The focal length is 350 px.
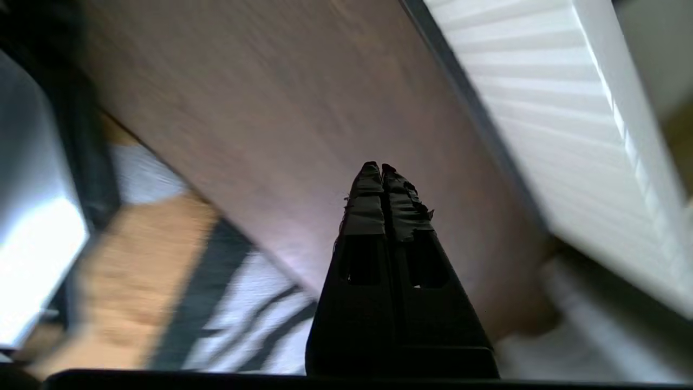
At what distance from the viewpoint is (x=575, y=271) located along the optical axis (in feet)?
2.44

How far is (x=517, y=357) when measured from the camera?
0.81 metres

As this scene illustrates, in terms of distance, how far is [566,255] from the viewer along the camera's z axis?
774 mm

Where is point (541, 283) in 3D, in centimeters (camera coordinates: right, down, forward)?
(44.8, 20.2, 80.6)

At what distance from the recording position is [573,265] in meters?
0.76

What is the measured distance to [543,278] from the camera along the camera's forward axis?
0.80 metres

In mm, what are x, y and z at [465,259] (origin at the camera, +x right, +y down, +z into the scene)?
(245, 132, 729)

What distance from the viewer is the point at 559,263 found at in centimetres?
77.1

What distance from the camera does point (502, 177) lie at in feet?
2.23

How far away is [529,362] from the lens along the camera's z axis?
2.590 ft

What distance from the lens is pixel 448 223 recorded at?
686mm
